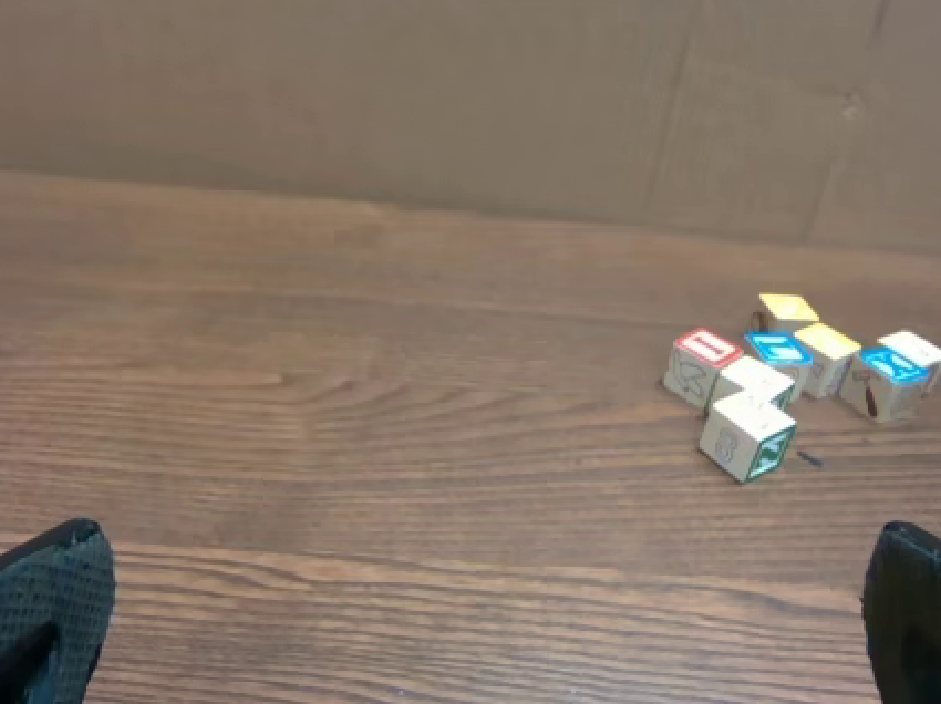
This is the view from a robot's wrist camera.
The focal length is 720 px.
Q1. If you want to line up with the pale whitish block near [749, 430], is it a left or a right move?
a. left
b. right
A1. b.

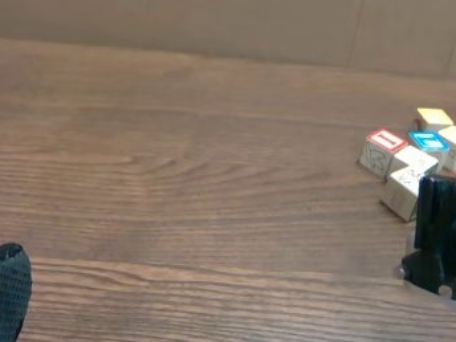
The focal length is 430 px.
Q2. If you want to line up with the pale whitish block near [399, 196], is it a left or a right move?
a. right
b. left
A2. a.

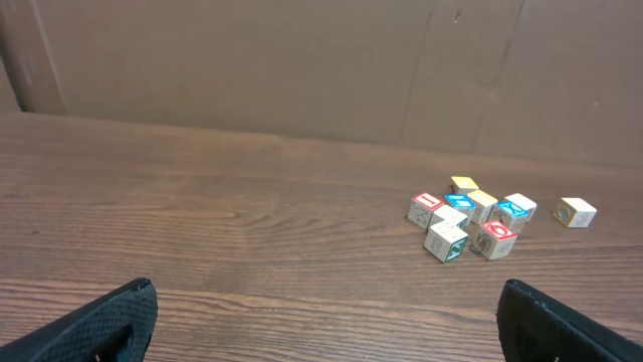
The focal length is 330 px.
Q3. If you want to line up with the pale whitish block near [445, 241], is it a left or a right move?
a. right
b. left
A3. a.

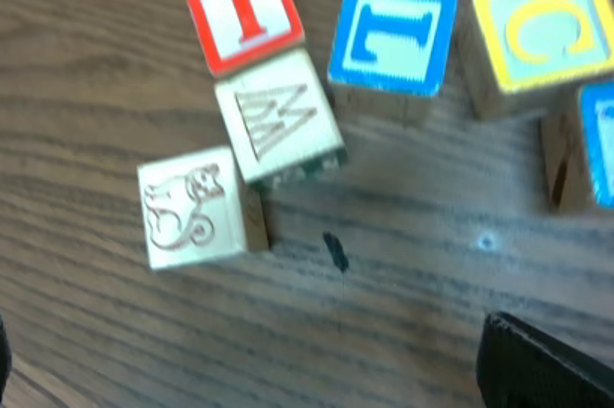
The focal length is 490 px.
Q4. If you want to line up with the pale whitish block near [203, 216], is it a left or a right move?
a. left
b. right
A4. a.

